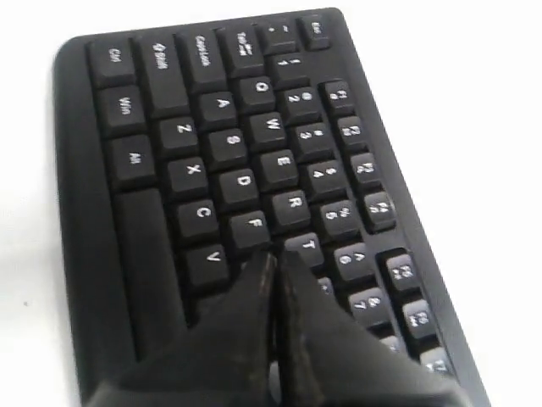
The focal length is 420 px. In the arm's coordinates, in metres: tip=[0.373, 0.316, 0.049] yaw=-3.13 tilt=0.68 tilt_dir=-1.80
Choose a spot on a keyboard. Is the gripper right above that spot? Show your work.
Keyboard: at (217, 142)
Where the gripper would land: (251, 306)
Gap right in the picture ≈ -0.016 m
Gap up in the picture ≈ 0.066 m
Picture right, in the arm's axes = (cos(yaw), sin(yaw)) = (cos(-3.13), sin(-3.13)) = (-1.000, -0.012)
Picture up, in the arm's axes = (-sin(yaw), cos(yaw)) = (0.012, -1.000)
Move = gap right × picture right + gap up × picture up = -0.016 × (-1.000, -0.012) + 0.066 × (0.012, -1.000) = (0.017, -0.066) m
Goal = tip + move = (0.373, 0.316) + (0.017, -0.066) = (0.390, 0.250) m
Distance to move = √(0.017² + (-0.066)²) = 0.068 m
Lined up (within 0.02 m)? 0.068 ≥ 0.02, so no
